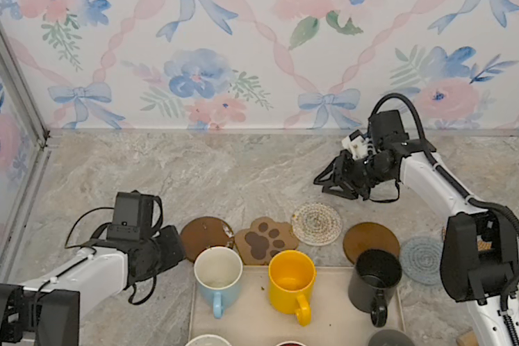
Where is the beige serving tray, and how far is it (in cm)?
(252, 319), 95.3 cm
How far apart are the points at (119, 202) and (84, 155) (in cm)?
47.5
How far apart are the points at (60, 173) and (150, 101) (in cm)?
25.8
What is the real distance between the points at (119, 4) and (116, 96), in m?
0.234
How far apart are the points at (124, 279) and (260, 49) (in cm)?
60.6
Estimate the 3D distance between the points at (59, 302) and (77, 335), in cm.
4.2
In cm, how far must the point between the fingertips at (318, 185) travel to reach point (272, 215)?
12.3
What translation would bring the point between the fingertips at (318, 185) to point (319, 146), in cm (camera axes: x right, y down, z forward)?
1.2, -8.9, 9.2
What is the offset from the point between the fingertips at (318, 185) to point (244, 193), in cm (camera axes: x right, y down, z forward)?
-16.0, 1.8, 0.4
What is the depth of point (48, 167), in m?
1.187
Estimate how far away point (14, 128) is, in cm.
117.4
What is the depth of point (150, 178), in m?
1.144
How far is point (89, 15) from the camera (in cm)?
102.7
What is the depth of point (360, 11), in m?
1.029
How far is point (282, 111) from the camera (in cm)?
122.1
